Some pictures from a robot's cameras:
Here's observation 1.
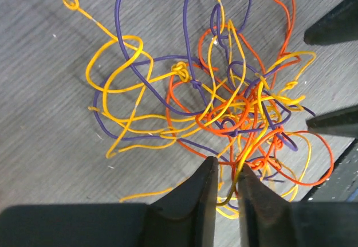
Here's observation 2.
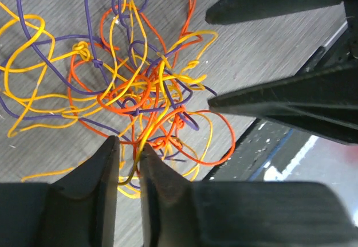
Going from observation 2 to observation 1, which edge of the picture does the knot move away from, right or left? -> left
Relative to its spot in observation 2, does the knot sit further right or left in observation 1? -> right
